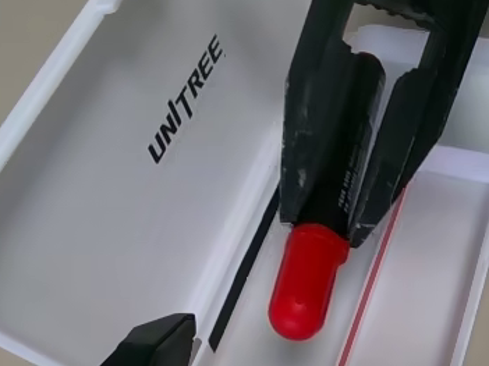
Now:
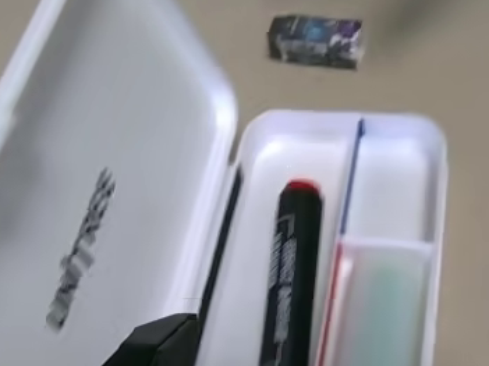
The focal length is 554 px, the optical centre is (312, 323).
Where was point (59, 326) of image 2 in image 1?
[156, 160]
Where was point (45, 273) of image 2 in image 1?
[152, 108]
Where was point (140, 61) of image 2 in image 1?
out of view
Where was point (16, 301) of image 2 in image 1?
[125, 124]
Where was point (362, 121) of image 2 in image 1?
hidden
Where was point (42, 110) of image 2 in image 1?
out of view
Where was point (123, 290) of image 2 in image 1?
[213, 150]
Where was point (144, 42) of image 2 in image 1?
out of view
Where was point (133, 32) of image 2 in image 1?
out of view
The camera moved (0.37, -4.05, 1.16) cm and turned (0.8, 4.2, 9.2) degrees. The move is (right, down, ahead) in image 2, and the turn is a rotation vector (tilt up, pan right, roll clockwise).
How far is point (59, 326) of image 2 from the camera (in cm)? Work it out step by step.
Same point in image 1: (156, 160)
Lens distortion: small
Corrected for the turn = (156, 160) rotated by (-0.8, -4.2, -9.2) degrees = (88, 195)
Disparity in y = 195 - 326 = -131 px
Pixels from centre = 195 - 323 = -128 px
Depth = (focal length * move down - pixels from centre * move ahead) / disparity = (554 * (-4.05) - (-128) * 1.16) / (-131) = (-2243.7 - (-148.48)) / (-131) = -2095.22 / (-131) = 16.0 cm
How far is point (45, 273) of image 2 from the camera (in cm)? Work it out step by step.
Same point in image 1: (152, 108)
Lens distortion: small
Corrected for the turn = (152, 108) rotated by (-0.8, -4.2, -9.2) degrees = (75, 143)
Disparity in y = 143 - 273 = -130 px
Pixels from centre = 143 - 323 = -180 px
Depth = (focal length * move down - pixels from centre * move ahead) / disparity = (554 * (-4.05) - (-180) * 1.16) / (-130) = (-2243.7 - (-208.8)) / (-130) = -2034.9 / (-130) = 15.7 cm
